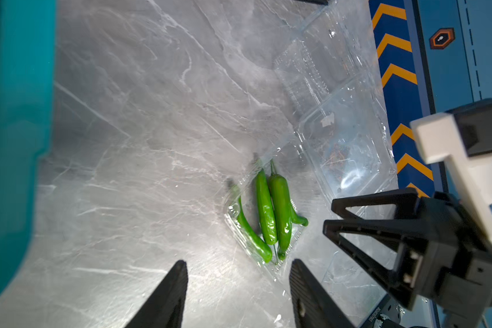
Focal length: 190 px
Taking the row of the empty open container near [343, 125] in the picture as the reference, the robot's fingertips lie below it.
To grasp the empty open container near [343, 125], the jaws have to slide right.
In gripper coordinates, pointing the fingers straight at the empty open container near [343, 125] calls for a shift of 21.2 cm to the right and 3.0 cm down.
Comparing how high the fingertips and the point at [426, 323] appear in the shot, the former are higher.
